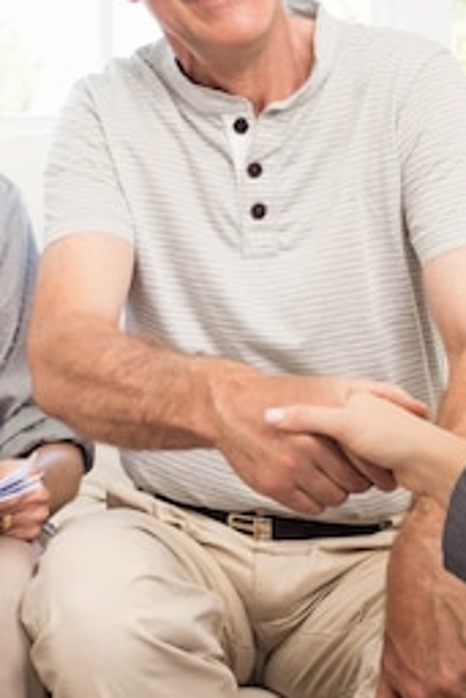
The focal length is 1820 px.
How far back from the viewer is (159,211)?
2.07 meters

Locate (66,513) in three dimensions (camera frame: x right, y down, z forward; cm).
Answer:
(-22, 22, 243)

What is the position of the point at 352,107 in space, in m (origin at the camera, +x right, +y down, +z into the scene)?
(0.14, -0.28, 2.07)

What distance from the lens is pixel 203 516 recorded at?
2020mm

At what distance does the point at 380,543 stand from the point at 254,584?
0.15 metres

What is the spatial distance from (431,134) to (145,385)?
1.48ft

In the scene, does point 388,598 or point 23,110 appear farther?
point 23,110

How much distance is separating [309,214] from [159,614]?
50 cm

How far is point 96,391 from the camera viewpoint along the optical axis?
6.20 ft

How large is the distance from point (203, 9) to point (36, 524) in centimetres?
60

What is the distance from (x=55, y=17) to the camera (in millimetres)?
3567

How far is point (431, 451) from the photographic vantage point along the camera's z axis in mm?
1481

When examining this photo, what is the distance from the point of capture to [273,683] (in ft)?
6.51

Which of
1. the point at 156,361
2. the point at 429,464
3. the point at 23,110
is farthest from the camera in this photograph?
the point at 23,110

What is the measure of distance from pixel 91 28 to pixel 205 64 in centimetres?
153

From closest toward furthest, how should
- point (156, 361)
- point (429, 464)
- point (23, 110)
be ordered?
point (429, 464) < point (156, 361) < point (23, 110)

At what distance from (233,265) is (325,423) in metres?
0.50

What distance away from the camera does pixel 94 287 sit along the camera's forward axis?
2.00m

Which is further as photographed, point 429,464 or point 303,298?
point 303,298

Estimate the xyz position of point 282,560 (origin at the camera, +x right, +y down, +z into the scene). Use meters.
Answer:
(0.05, 0.23, 1.95)

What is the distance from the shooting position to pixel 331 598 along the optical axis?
6.36 feet

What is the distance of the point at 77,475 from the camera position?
2.12 metres
